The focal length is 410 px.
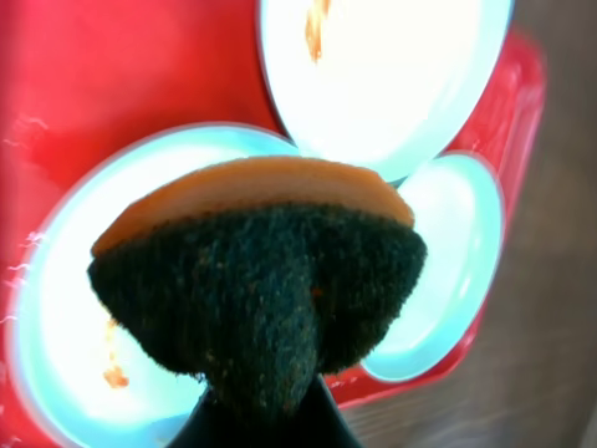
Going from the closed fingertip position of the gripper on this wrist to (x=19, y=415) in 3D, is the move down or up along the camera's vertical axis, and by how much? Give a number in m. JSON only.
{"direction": "down", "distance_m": 0.058}

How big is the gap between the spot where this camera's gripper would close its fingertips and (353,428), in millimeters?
302

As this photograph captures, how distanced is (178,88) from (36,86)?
6.1 centimetres

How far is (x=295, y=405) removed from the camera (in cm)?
6.6

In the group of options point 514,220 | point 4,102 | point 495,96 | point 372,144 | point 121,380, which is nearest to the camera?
point 4,102

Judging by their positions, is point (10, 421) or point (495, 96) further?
point (495, 96)

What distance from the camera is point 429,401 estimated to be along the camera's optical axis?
0.423 metres

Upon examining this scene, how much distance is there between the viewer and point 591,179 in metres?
0.531

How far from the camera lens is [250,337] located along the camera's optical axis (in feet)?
0.211

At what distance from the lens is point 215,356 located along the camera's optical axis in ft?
0.213

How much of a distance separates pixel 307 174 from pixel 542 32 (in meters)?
0.406

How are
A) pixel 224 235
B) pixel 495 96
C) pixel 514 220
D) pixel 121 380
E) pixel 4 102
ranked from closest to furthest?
1. pixel 224 235
2. pixel 4 102
3. pixel 121 380
4. pixel 495 96
5. pixel 514 220

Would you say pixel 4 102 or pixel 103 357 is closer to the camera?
pixel 4 102

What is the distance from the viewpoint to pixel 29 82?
15.5 cm

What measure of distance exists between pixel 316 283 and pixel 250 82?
0.561ft

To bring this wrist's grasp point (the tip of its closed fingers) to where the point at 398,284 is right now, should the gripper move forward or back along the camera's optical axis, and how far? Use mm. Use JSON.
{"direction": "back", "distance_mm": 19}

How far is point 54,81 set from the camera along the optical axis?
0.160 metres

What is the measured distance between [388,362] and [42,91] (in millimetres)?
317

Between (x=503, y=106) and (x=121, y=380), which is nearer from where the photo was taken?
(x=121, y=380)

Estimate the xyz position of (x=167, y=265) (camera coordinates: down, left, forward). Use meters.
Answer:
(0.007, 0.022, 0.066)

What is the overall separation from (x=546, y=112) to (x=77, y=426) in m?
0.474

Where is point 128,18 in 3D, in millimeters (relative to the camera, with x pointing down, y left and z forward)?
(-90, 74, 171)

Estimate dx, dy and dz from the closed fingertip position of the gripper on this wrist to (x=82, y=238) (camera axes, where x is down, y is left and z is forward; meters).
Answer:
(-0.027, 0.093, 0.087)

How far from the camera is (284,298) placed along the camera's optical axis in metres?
0.066

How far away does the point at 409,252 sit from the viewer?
0.075 m

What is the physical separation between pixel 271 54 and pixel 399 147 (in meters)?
0.116

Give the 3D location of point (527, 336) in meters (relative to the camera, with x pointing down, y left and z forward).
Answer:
(0.145, -0.293, 0.535)
